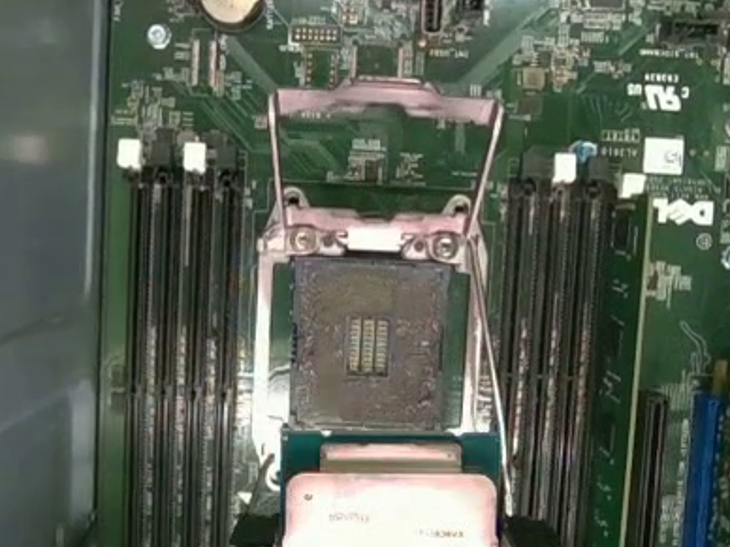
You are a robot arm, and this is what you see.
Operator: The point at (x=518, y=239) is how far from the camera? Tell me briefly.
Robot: Roughly 0.250 metres.
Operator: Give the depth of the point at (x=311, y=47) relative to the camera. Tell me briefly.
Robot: I'd say 0.245 metres.
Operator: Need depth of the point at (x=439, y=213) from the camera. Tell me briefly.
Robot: About 0.251 metres.
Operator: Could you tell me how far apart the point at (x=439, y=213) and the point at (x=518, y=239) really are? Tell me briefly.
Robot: They're about 0.028 metres apart.
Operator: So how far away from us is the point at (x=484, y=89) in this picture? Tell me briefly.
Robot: Depth: 0.247 metres.
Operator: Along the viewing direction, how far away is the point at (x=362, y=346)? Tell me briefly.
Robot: The depth is 0.251 metres.
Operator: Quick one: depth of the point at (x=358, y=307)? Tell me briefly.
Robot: The camera is 0.250 metres from the point at (x=358, y=307).
